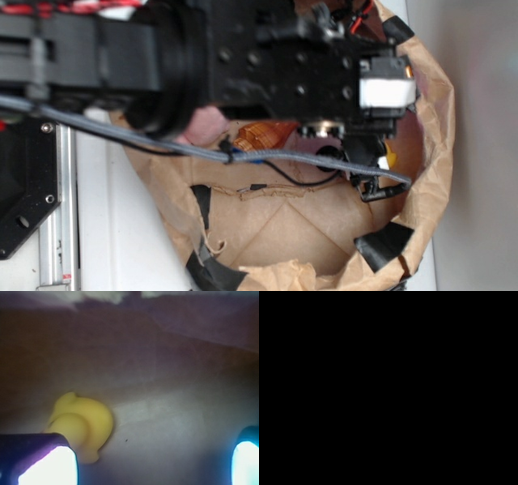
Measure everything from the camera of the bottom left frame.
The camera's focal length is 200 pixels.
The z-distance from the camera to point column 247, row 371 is 11.8 centimetres.
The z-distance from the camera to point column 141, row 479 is 10.7 centimetres.
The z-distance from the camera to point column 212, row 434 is 11.2 centimetres.
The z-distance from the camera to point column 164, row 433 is 11.3 centimetres.
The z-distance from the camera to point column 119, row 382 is 12.2 centimetres.
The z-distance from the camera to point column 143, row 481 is 10.7 centimetres.
